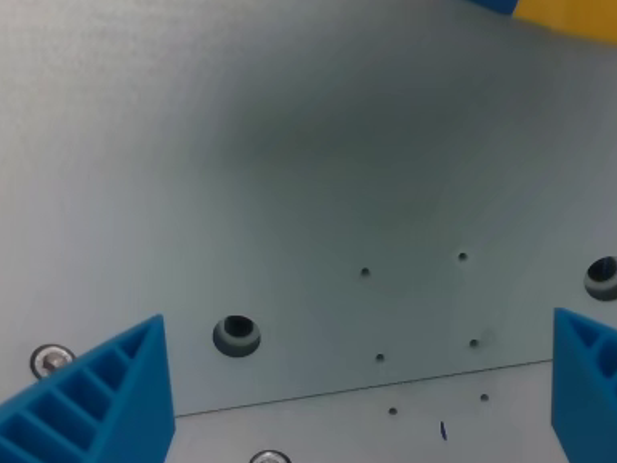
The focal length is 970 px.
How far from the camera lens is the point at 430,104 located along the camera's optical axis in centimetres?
33.5

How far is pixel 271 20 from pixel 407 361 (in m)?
0.143

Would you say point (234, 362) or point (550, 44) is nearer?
point (550, 44)

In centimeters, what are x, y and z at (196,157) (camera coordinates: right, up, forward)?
(-4.0, 2.6, 34.5)

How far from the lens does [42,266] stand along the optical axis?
1.197 ft

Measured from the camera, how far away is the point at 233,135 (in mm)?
341

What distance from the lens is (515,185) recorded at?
34.7 centimetres

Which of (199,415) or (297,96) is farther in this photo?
(199,415)

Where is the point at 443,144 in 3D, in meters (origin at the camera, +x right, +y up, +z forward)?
(0.048, 0.031, 0.342)

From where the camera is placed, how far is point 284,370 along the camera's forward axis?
0.382m

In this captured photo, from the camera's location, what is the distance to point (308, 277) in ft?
1.197

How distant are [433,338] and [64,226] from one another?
0.145 meters

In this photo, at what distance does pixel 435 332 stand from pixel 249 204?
89 millimetres

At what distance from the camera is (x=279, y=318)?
372 mm

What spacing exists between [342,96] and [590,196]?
98 millimetres

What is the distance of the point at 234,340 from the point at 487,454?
0.383ft

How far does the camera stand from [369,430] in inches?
15.54

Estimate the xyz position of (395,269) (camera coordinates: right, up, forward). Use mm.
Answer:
(33, -14, 363)

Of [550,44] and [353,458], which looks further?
[353,458]

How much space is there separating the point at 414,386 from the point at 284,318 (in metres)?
0.061

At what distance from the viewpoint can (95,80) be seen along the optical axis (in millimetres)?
335
